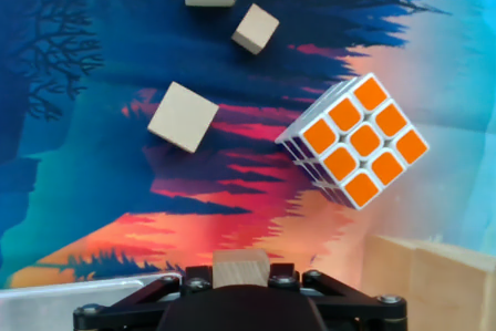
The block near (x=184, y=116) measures 3.0 centimeters across.
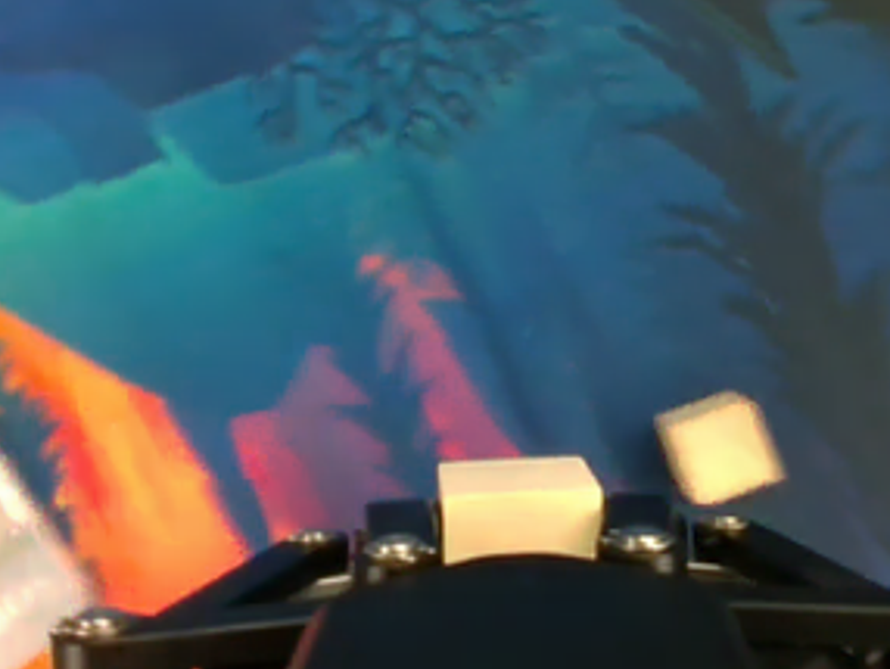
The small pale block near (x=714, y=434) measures 2.4 centimeters across.
